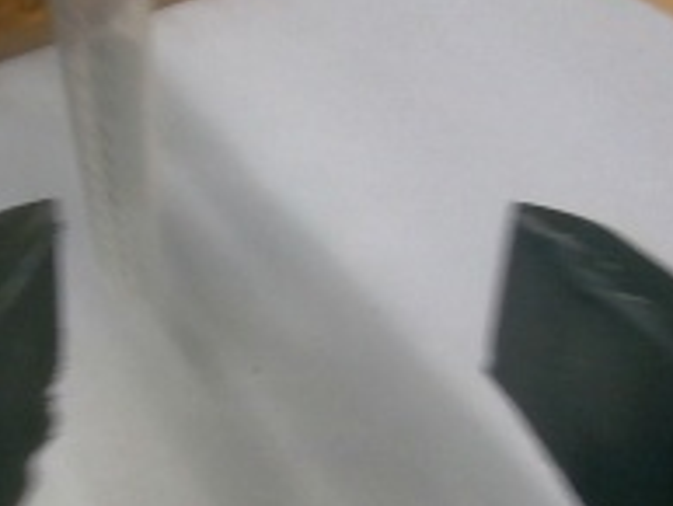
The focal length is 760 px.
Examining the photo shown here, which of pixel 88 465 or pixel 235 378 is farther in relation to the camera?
pixel 235 378

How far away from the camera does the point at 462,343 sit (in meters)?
0.264

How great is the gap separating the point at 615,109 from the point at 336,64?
0.122m

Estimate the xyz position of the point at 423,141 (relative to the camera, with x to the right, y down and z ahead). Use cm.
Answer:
(3.5, -4.7, 32.4)

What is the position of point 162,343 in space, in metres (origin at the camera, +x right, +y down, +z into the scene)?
(-0.058, 0.030, 0.247)

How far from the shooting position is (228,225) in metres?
0.283

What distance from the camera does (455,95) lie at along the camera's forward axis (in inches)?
13.63

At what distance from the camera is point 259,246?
27.9 cm

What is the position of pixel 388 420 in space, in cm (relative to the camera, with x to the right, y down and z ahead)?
(1.5, 5.1, 24.3)

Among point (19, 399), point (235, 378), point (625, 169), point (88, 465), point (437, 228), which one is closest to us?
point (19, 399)

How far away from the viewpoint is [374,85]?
0.344 metres

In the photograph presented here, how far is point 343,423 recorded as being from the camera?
9.44 inches

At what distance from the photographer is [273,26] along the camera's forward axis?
364 millimetres

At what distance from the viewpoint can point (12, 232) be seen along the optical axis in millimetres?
83

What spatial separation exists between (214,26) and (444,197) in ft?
0.471

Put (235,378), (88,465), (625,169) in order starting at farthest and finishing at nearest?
(625,169) → (235,378) → (88,465)

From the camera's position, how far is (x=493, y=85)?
0.354 m

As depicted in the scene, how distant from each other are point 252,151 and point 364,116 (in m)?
0.054

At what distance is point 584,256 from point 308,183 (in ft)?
0.720

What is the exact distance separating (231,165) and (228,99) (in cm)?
4.1

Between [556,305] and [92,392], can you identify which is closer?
[556,305]

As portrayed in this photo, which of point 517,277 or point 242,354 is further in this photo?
point 242,354

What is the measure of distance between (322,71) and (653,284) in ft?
0.919
